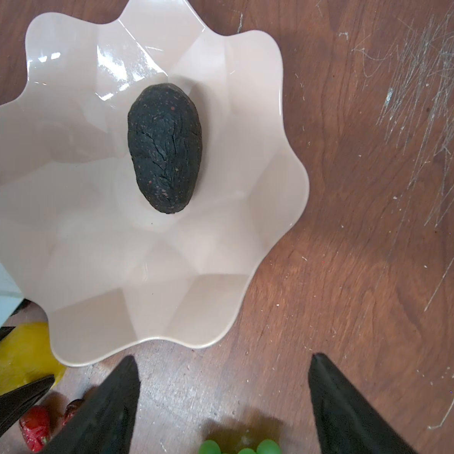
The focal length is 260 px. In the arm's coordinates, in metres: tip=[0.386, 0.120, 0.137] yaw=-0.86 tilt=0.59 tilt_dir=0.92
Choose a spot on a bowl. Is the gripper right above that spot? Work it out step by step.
Bowl: at (130, 273)
Spot straight below the gripper: (237, 324)
Offset right in the picture ≈ -0.094 m
Offset up in the picture ≈ 0.024 m
Picture right, in the arm's axes = (cos(yaw), sin(yaw)) = (cos(-0.86), sin(-0.86)) = (0.652, -0.758)
Picture up, in the arm's axes = (-sin(yaw), cos(yaw)) = (0.758, 0.652)
Move = offset right * picture right + offset up * picture up = -0.094 * (0.652, -0.758) + 0.024 * (0.758, 0.652) = (-0.043, 0.087) m
Target = tip + move = (0.386, 0.120) + (-0.043, 0.087) = (0.343, 0.207) m
Length of the move = sqrt((-0.043)^2 + 0.087^2) = 0.097 m
Lined up (within 0.02 m)? 0.097 >= 0.02, so no
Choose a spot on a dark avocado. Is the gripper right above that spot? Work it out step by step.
Dark avocado: at (163, 124)
Spot straight below the gripper: (237, 324)
Offset right in the picture ≈ -0.050 m
Offset up in the picture ≈ 0.122 m
Picture right, in the arm's axes = (cos(yaw), sin(yaw)) = (cos(-0.86), sin(-0.86)) = (0.652, -0.758)
Picture up, in the arm's axes = (-sin(yaw), cos(yaw)) = (0.758, 0.652)
Move = offset right * picture right + offset up * picture up = -0.050 * (0.652, -0.758) + 0.122 * (0.758, 0.652) = (0.060, 0.117) m
Target = tip + move = (0.386, 0.120) + (0.060, 0.117) = (0.446, 0.237) m
Length of the move = sqrt(0.060^2 + 0.117^2) = 0.131 m
Lined up (within 0.02 m)? 0.131 >= 0.02, so no
